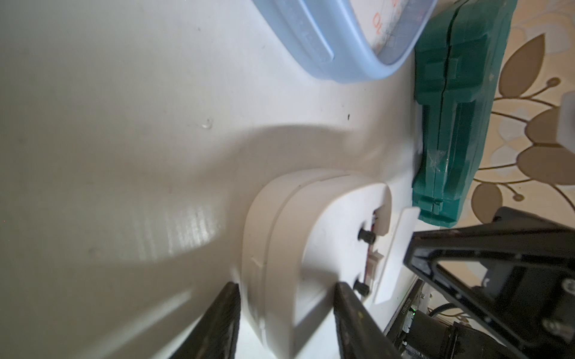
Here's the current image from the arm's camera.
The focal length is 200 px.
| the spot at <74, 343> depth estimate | 2.5 inches |
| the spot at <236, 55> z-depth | 3.0 inches |
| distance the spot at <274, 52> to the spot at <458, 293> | 6.7 inches |
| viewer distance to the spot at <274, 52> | 3.4 inches |
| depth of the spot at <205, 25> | 2.6 inches |
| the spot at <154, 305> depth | 3.0 inches |
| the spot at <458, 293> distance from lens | 5.0 inches |
